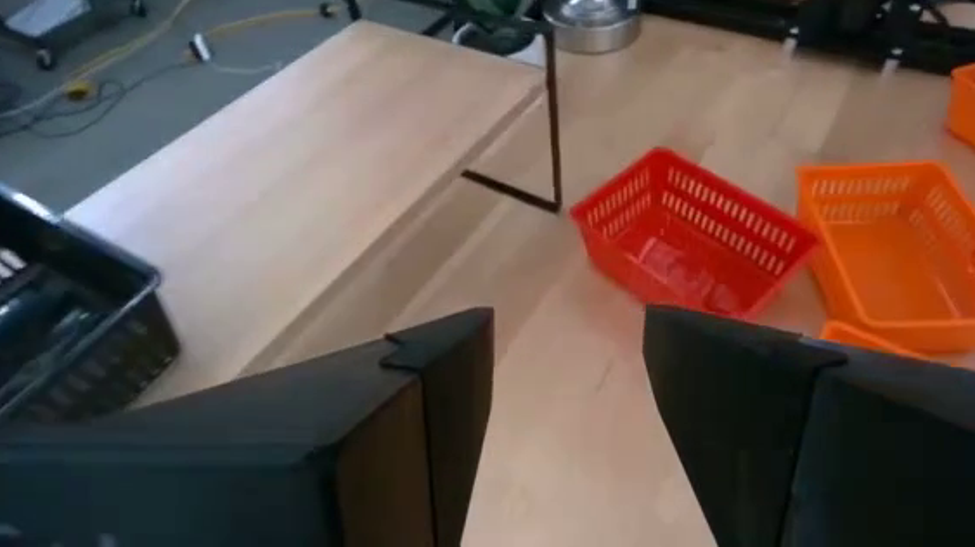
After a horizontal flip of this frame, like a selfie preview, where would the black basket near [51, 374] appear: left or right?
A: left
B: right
B
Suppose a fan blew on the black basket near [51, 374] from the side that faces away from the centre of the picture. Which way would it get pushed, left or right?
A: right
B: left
A
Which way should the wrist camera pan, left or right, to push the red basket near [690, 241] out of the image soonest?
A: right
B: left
B
